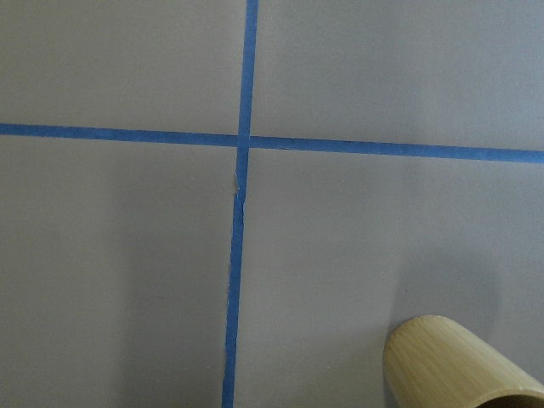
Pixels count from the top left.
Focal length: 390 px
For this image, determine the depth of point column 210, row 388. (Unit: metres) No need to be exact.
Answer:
Around 0.34 metres.
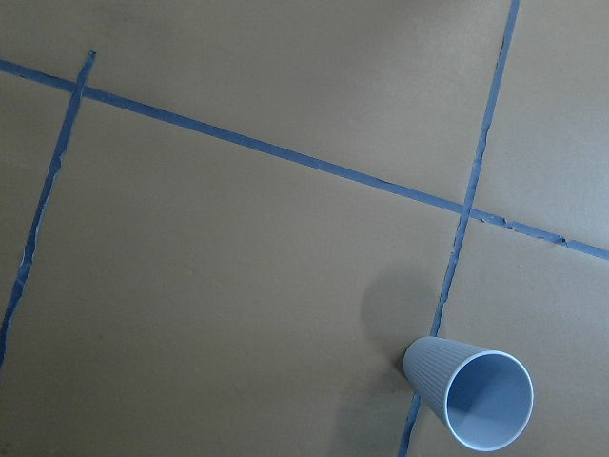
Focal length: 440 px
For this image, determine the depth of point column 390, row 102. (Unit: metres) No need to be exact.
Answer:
Around 0.46 metres.
